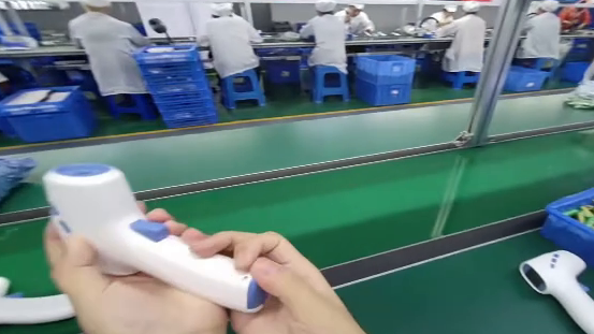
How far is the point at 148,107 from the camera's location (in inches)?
141.22

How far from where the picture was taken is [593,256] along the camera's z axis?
39.7cm

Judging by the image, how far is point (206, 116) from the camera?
351.3cm

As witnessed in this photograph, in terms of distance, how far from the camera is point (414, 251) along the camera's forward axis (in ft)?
1.567

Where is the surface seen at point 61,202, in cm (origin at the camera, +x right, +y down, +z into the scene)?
(-13.1, 2.7, 21.2)

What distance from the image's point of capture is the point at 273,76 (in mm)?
4965

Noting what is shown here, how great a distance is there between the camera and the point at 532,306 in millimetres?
378

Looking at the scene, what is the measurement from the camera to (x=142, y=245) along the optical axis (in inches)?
8.35

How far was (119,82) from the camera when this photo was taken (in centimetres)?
382.1

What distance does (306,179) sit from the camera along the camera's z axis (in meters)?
0.660
